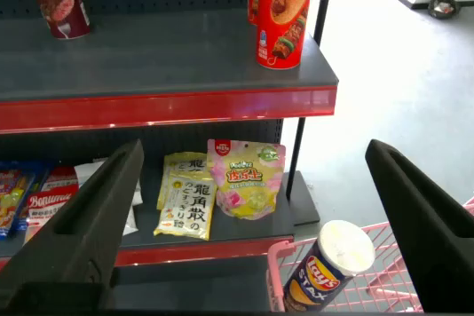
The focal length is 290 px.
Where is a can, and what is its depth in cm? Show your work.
Location: (339, 257)
Endpoints: (304, 257), (345, 284)
Apparent size = sqrt((345 - 304)^2 + (284 - 257)^2) = 49 px
Physical size: about 6.2 cm
Distance from the camera = focal length * physical size / apparent size = 290 * 6.2 / 49 = 36.7 cm
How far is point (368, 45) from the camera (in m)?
2.534
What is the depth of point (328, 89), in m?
0.371
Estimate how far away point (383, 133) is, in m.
1.759
